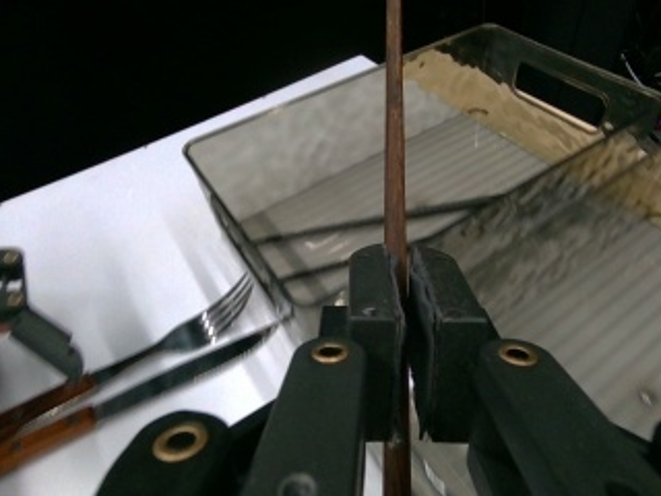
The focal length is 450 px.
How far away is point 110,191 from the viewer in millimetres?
385

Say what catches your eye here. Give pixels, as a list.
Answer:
- chopstick (393, 125)

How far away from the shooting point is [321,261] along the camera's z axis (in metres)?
0.30

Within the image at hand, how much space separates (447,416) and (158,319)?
0.25 metres

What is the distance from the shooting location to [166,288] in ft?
1.01

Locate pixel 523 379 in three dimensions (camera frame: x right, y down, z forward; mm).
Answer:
(27, 18, 61)

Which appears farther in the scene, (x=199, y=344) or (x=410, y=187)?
(x=410, y=187)

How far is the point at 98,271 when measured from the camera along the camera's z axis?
325 mm

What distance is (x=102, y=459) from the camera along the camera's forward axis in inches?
9.29

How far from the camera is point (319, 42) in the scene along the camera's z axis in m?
1.01

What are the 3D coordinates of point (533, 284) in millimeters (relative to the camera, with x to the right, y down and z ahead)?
(121, 21, 260)

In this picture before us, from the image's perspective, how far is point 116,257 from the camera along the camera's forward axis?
333 mm

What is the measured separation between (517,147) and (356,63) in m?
0.21

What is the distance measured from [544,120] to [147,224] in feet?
1.05

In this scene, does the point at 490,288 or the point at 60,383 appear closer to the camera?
the point at 490,288

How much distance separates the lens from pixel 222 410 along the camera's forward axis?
0.803 ft

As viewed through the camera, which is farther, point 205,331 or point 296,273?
point 296,273

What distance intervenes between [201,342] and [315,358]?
0.730ft
